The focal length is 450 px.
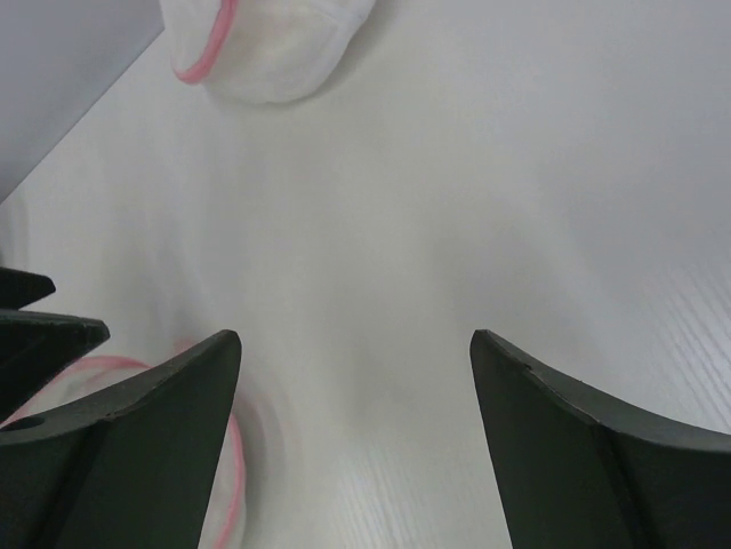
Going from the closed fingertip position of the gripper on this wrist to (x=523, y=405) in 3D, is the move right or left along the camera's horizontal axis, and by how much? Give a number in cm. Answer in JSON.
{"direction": "right", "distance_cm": 4.0}

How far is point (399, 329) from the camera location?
28.6 centimetres

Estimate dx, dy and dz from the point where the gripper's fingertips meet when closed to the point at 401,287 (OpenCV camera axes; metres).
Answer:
(0.027, -0.014, 0.140)

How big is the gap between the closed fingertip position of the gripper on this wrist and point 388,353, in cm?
14.3

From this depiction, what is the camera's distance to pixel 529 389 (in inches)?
3.91

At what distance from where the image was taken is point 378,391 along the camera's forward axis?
0.942 feet

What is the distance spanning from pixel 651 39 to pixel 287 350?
0.293 m

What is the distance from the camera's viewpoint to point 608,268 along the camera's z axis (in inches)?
9.10

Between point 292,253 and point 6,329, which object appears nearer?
point 6,329

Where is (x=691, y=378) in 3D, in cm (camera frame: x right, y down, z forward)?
(15.3, 4.7, 20.7)

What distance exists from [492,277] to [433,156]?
0.090 metres

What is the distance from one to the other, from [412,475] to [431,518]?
25 mm

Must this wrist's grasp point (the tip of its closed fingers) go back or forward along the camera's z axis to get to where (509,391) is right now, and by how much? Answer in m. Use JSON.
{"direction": "back", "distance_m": 0.037}

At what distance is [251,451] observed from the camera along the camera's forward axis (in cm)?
33.2

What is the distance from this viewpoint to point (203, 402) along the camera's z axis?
0.114m

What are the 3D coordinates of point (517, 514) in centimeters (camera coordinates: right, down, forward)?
(3.7, 5.7, 10.7)

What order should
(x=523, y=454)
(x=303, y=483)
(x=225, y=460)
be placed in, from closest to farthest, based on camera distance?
1. (x=523, y=454)
2. (x=303, y=483)
3. (x=225, y=460)

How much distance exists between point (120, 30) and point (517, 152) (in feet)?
1.556

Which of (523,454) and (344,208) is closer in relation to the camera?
(523,454)

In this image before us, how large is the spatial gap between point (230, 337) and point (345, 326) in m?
0.172

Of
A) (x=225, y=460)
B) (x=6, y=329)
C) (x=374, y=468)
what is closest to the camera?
(x=6, y=329)

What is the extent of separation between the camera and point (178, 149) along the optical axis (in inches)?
17.03

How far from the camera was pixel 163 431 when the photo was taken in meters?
0.091

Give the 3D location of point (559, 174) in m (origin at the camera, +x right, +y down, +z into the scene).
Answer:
(0.109, -0.058, 0.250)

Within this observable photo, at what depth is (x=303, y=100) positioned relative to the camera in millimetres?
358

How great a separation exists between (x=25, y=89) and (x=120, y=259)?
25.6cm

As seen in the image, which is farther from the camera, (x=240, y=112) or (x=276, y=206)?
(x=240, y=112)
